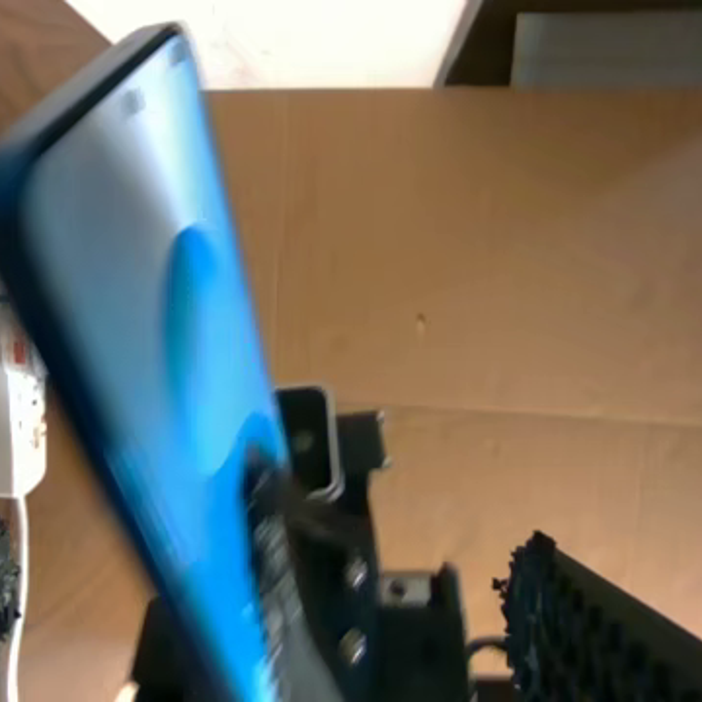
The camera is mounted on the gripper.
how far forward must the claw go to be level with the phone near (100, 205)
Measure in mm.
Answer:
8
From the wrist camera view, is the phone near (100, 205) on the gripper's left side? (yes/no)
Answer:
yes
